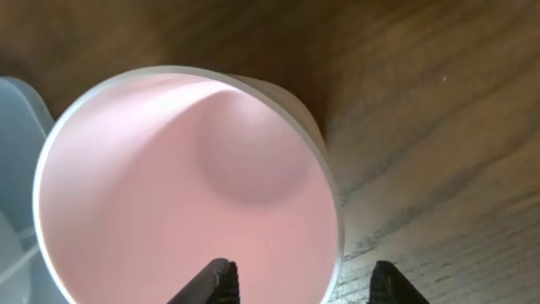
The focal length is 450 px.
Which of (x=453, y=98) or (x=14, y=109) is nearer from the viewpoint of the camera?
(x=453, y=98)

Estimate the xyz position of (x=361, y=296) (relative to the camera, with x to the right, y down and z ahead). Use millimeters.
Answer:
(40, 63, 195)

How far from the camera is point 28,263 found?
21.8 cm

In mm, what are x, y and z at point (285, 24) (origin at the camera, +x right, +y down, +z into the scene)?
(6, -50, 175)

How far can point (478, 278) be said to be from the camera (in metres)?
0.184

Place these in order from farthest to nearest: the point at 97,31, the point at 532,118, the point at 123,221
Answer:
1. the point at 97,31
2. the point at 532,118
3. the point at 123,221

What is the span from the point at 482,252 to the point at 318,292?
10.6 centimetres

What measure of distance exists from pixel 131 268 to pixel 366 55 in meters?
0.112

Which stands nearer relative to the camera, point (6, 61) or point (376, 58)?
point (376, 58)

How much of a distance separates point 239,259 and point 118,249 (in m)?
0.044

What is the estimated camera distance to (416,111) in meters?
0.173

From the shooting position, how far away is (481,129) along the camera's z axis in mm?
170

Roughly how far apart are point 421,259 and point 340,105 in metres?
0.073

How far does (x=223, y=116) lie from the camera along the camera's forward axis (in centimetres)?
18.7

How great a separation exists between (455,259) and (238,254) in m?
0.092

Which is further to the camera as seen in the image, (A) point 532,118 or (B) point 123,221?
(A) point 532,118

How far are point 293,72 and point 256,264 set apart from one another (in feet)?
0.248

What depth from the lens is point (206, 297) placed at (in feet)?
0.247

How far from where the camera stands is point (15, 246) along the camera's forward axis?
0.209 metres

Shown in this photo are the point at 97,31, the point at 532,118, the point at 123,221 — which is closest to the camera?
the point at 123,221

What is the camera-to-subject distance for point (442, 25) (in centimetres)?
16.4

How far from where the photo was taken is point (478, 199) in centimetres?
17.7

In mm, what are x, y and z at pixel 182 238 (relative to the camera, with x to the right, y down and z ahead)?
(-29, 29, 153)
